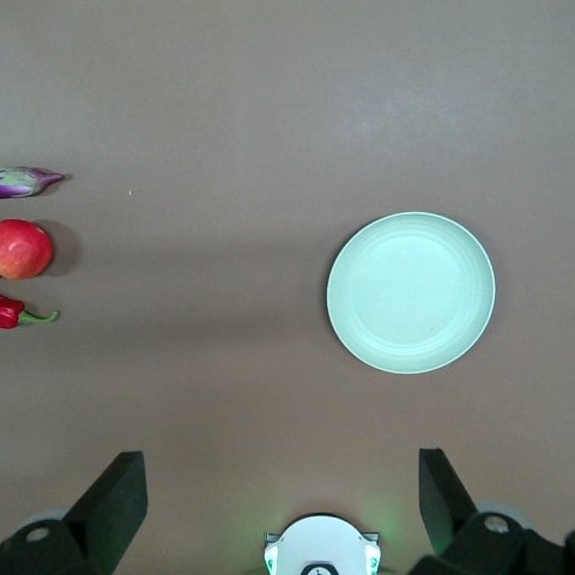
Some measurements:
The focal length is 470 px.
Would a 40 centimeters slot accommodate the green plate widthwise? Yep
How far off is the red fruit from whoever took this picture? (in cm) About 58 centimeters from the camera.
